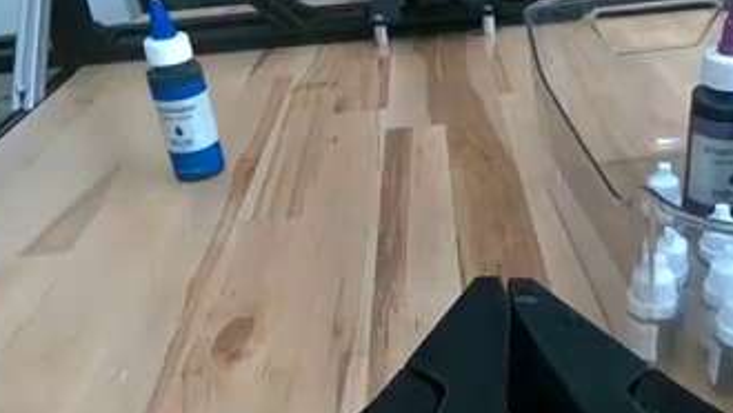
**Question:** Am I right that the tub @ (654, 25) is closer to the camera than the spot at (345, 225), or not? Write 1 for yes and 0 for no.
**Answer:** 0

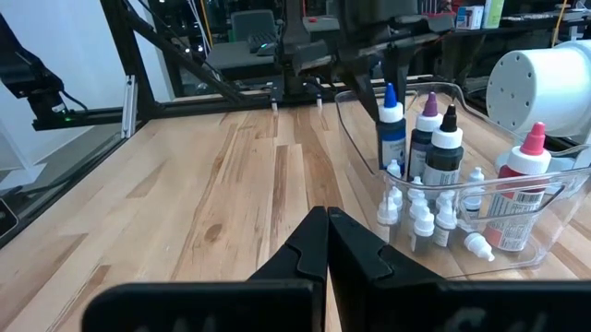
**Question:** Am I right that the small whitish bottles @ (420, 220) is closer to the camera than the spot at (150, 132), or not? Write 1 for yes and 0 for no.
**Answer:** 1

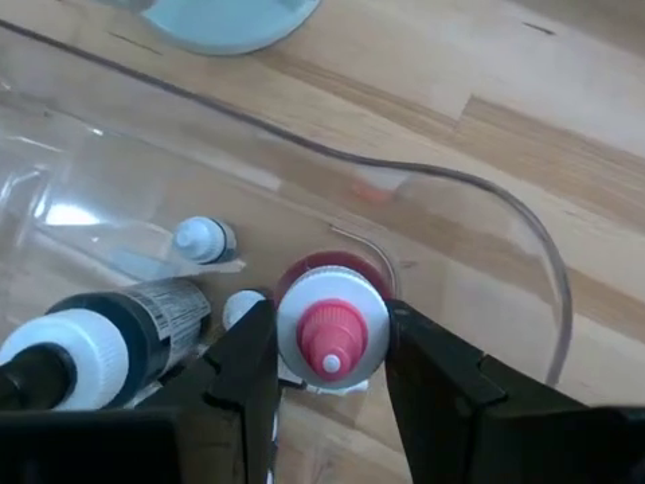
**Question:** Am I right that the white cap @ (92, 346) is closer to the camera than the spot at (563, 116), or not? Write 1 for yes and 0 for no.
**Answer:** 1

